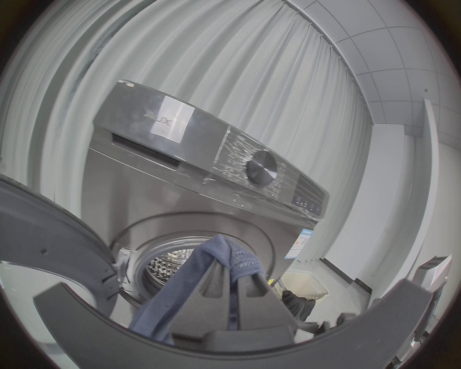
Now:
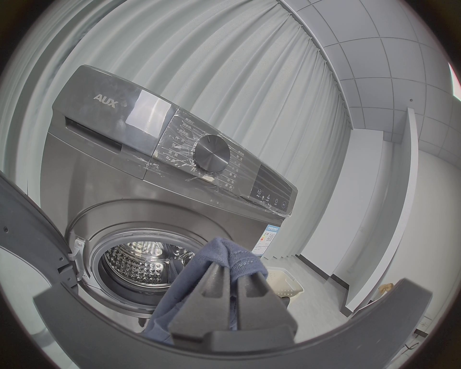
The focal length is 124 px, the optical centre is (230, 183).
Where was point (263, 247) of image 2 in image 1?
[297, 250]
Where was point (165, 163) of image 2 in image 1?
[222, 178]
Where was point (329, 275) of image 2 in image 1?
[353, 279]
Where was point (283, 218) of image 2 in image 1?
[316, 222]
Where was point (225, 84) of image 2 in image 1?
[248, 90]
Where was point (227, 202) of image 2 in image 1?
[272, 209]
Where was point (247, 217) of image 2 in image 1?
[287, 222]
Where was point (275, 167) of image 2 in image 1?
[300, 169]
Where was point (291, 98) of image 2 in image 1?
[312, 99]
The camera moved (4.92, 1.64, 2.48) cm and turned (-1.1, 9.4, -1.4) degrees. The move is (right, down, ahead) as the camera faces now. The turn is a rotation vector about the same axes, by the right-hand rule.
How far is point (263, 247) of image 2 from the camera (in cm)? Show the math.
Same point in image 1: (297, 250)
Lens distortion: too large to triangulate
Depth by eye ≈ 34.8 cm
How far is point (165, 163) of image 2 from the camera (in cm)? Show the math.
Same point in image 1: (222, 178)
Lens distortion: too large to triangulate
Depth by eye ≈ 16.6 cm
